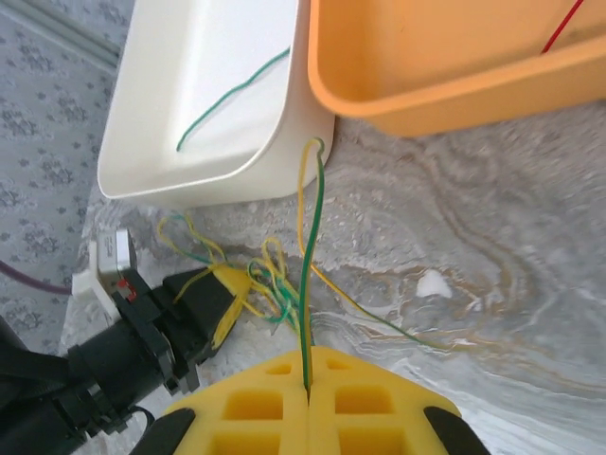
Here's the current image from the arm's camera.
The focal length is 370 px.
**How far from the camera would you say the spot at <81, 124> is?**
About 63.6 centimetres.

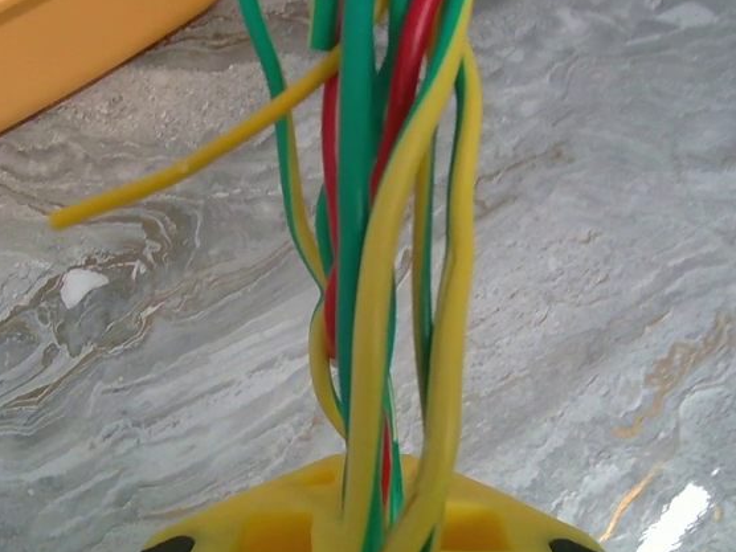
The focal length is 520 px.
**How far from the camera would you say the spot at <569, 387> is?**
About 21.6 centimetres.

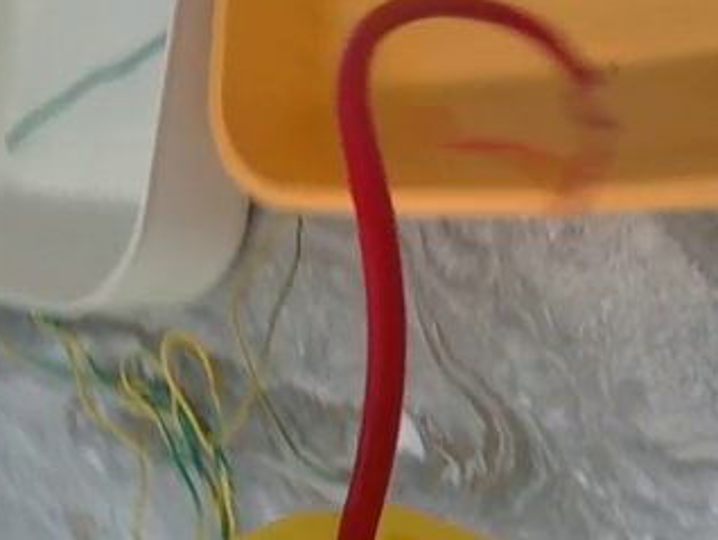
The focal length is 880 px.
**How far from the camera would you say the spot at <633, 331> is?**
About 31.5 centimetres.

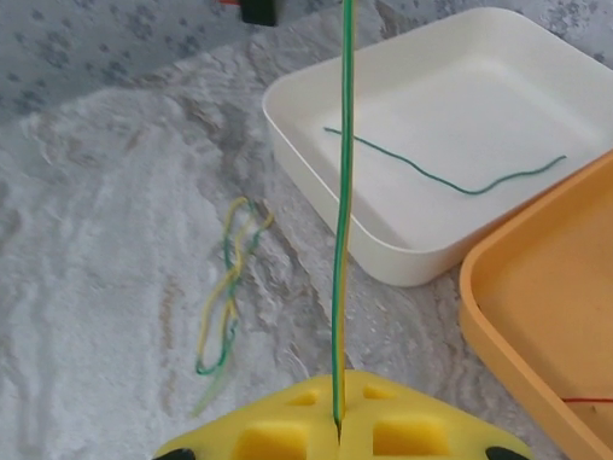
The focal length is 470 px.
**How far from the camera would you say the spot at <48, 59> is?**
About 61.2 centimetres.

